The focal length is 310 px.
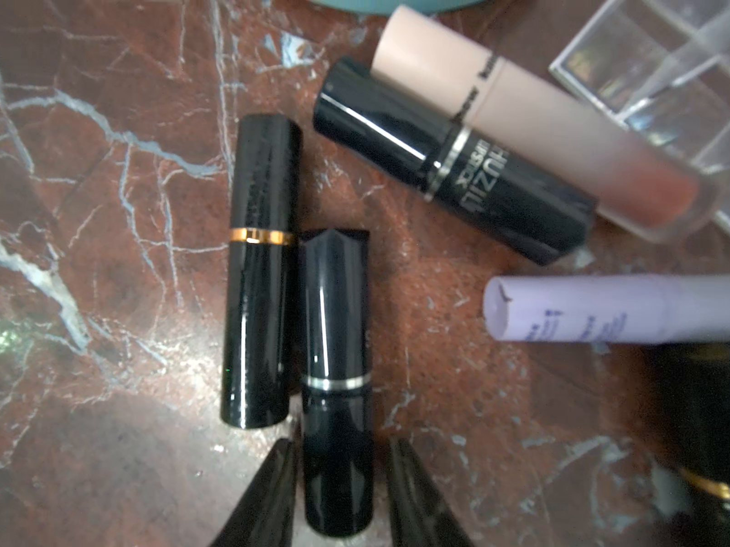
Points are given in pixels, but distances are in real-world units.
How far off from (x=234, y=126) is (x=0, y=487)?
0.475ft

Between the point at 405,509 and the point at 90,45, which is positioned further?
the point at 90,45

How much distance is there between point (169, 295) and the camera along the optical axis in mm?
98

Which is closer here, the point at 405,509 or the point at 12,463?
the point at 405,509

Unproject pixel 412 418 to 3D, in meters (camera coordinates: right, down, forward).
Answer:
(0.014, 0.043, 0.098)

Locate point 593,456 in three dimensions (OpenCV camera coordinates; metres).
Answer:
(0.068, 0.052, 0.099)

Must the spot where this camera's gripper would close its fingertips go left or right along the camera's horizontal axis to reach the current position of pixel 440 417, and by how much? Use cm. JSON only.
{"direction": "right", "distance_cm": 3.1}

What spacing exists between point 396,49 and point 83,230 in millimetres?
114

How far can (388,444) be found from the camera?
3.79 inches

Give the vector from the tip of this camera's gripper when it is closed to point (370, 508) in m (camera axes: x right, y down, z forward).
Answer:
(0.009, 0.007, -0.012)

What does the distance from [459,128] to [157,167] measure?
0.311ft

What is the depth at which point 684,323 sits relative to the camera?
0.085 metres

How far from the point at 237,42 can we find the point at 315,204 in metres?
0.056

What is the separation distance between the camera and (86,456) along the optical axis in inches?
3.85

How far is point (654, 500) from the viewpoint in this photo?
3.90 inches

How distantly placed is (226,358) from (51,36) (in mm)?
122

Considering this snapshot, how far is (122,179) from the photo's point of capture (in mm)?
98

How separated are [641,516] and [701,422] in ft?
0.116

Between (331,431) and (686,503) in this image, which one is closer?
(331,431)

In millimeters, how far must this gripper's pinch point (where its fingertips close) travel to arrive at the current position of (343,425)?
22

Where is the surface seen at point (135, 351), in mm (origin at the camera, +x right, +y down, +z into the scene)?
(-78, 25, 98)

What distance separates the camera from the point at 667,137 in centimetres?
9.6

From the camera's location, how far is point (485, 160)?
79 millimetres

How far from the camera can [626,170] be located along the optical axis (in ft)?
0.277

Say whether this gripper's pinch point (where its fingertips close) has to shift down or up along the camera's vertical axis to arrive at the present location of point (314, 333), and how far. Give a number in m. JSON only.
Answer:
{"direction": "up", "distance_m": 0.037}
